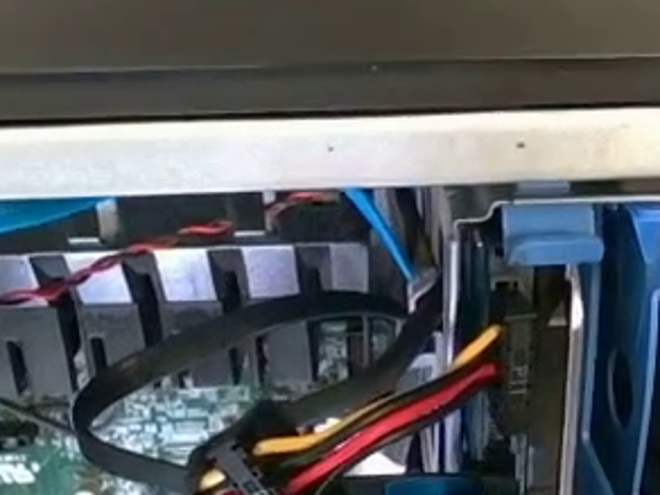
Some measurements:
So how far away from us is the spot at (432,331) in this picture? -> 187mm
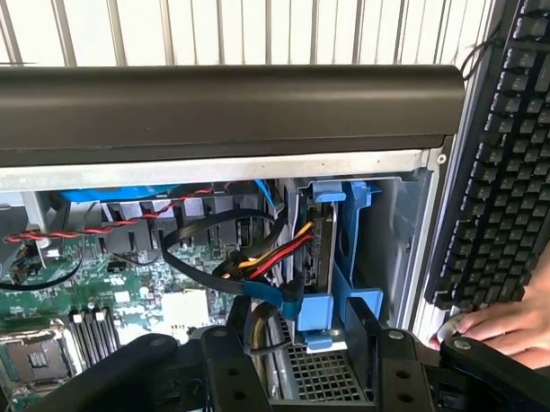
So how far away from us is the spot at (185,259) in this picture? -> 351mm
